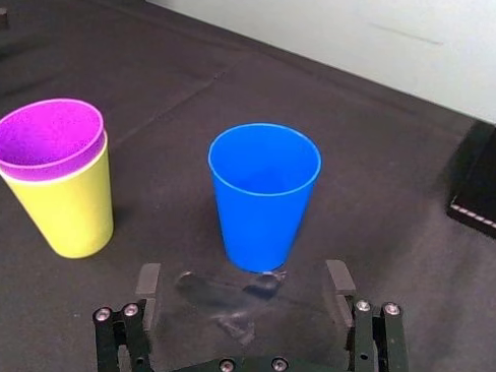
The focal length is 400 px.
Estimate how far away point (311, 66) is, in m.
0.472
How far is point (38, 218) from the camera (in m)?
0.237
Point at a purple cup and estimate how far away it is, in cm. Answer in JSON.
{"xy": [46, 135], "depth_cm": 25.7}
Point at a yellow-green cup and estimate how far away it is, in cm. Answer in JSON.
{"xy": [72, 212], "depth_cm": 23.5}
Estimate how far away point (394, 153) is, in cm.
35.4
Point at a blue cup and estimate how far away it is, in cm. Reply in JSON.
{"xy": [263, 195], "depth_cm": 20.5}
